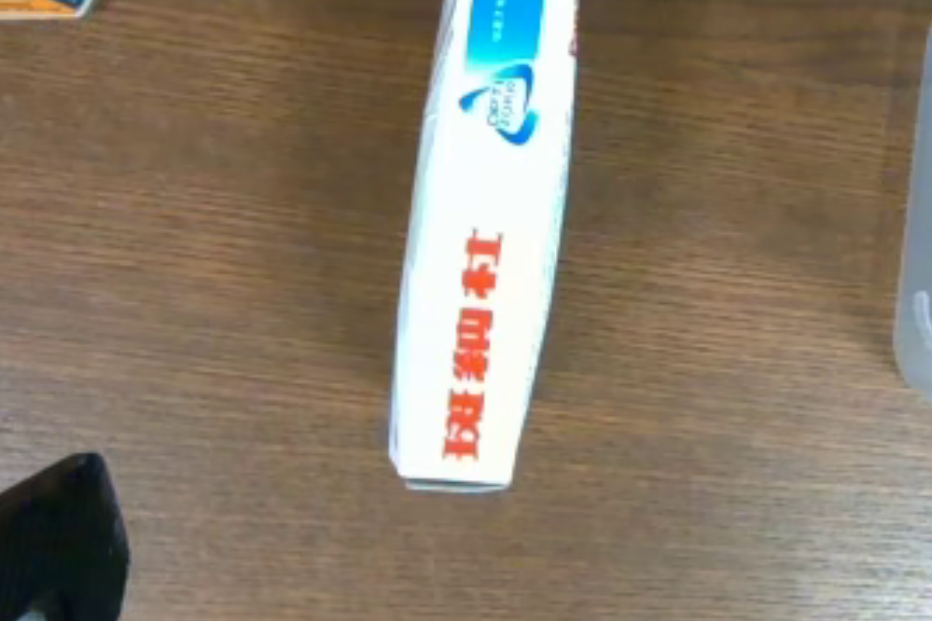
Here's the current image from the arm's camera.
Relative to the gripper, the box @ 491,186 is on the left.
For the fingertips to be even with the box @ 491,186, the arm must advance 9.6 centimetres.
